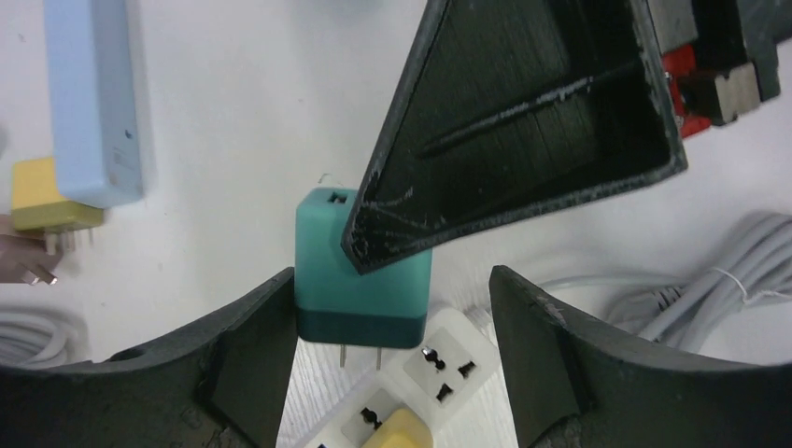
[request] Would the yellow plug @ (x=45, y=212) have to move rightward in the image to sit directly above or below the white power strip?
[reply] yes
[request] Suppose a light puff of air blows the yellow plug @ (x=45, y=212) slightly toward the camera's left. Do the yellow plug @ (x=45, y=212) and the teal plug @ (x=359, y=310) end up further apart or closer together?
[reply] further apart
[request] If a gradient fades the image to black at its top edge, which of the yellow plug @ (x=45, y=212) or the white power strip would be dimmed more?
[reply] the yellow plug
[request] A shout from the camera bounces off each object. Which of the teal plug @ (x=359, y=310) or the white power strip sends its echo back quicker?
[reply] the teal plug
[request] Rebuilding this photo as paper cutout layers, should the white power strip be placed behind the teal plug @ (x=359, y=310)?
[reply] yes
[request] If a horizontal line swept up the image from its bottom edge, which would it touch first, the white power strip or the yellow plug @ (x=45, y=212)?
[reply] the white power strip
